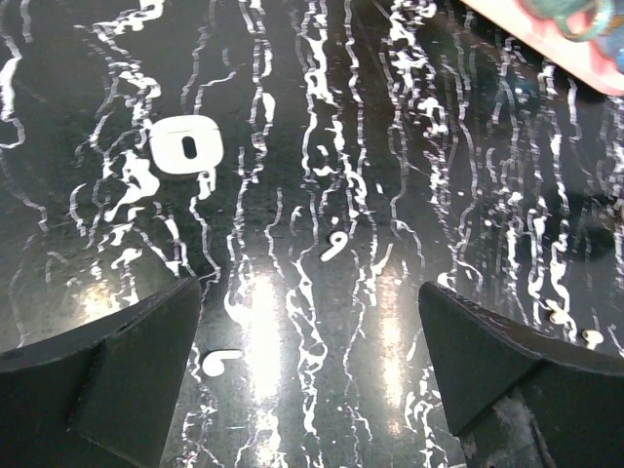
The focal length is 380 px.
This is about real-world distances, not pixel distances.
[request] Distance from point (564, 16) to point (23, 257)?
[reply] 55.7 cm.
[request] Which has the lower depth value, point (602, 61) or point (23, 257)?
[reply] Point (23, 257).
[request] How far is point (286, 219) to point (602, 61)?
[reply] 45.4 cm.
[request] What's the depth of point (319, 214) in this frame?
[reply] 35.9 cm.
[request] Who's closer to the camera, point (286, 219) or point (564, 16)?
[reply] Point (286, 219).
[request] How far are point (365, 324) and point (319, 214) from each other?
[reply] 11.4 cm.
